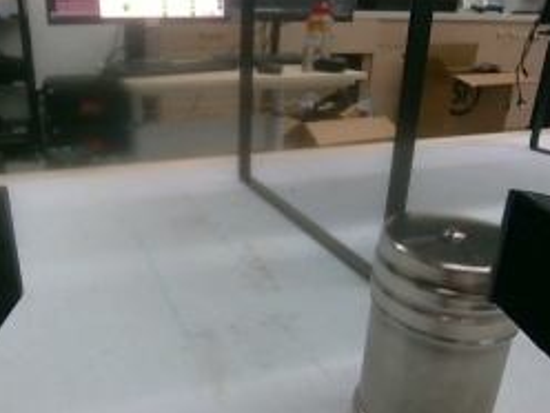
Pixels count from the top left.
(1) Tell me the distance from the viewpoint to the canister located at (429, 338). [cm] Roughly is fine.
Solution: About 14 cm from the camera.
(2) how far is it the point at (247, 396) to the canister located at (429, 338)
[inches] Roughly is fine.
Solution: They're about 3 in apart.
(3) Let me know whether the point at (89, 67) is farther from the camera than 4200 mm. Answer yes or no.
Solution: no
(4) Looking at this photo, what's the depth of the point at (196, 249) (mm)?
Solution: Around 304 mm.
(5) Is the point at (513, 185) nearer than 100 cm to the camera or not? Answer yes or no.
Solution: yes
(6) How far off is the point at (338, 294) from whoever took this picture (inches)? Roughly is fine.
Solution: 11 in, roughly.
